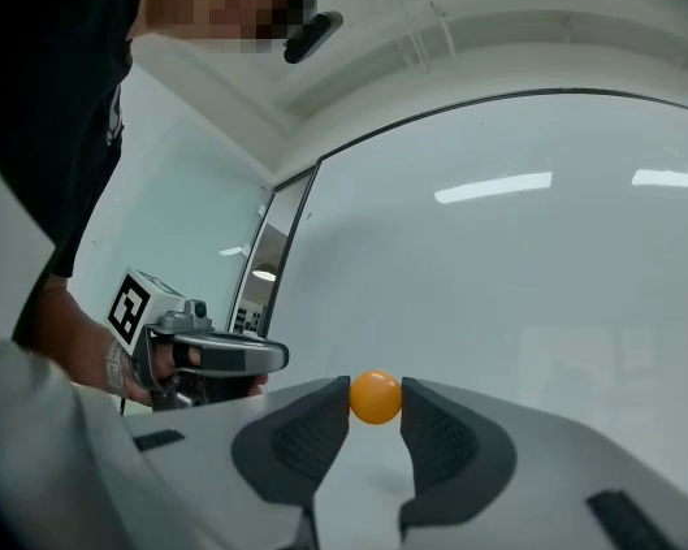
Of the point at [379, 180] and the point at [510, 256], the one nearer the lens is the point at [510, 256].
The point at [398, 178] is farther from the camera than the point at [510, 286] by 5.6 inches.
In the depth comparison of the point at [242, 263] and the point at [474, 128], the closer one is the point at [474, 128].
